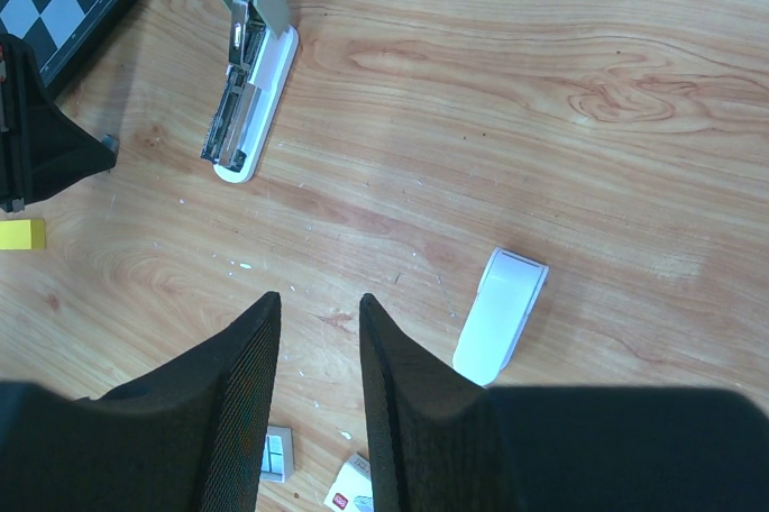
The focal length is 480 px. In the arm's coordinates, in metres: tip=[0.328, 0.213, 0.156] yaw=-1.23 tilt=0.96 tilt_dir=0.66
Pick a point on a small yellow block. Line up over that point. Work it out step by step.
Small yellow block: at (16, 234)
Going straight down, the gripper lands at: (427, 280)
Error right in the picture: about -0.347 m
Error up in the picture: about 0.029 m
Picture right, in the arm's axes = (cos(yaw), sin(yaw)) = (cos(-1.23), sin(-1.23)) = (0.334, -0.942)
Picture up, in the arm's axes = (-sin(yaw), cos(yaw)) = (0.942, 0.334)
Move = error right * picture right + error up * picture up = -0.347 * (0.334, -0.942) + 0.029 * (0.942, 0.334) = (-0.089, 0.337) m
Target = tip + move = (0.328, 0.213) + (-0.089, 0.337) = (0.239, 0.550) m
Distance to move = sqrt((-0.089)^2 + 0.337^2) = 0.349 m
Lined up already (within 0.02 m)? 0.349 >= 0.02, so no
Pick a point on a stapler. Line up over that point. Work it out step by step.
Stapler: at (264, 37)
Going straight down, the gripper lands at: (427, 280)
Error right in the picture: about -0.088 m
Error up in the picture: about 0.141 m
Picture right, in the arm's axes = (cos(yaw), sin(yaw)) = (cos(-1.23), sin(-1.23)) = (0.334, -0.942)
Picture up, in the arm's axes = (-sin(yaw), cos(yaw)) = (0.942, 0.334)
Move = error right * picture right + error up * picture up = -0.088 * (0.334, -0.942) + 0.141 * (0.942, 0.334) = (0.103, 0.130) m
Target = tip + move = (0.328, 0.213) + (0.103, 0.130) = (0.431, 0.343) m
Distance to move = sqrt(0.103^2 + 0.130^2) = 0.166 m
Lined up already (within 0.02 m)? 0.166 >= 0.02, so no
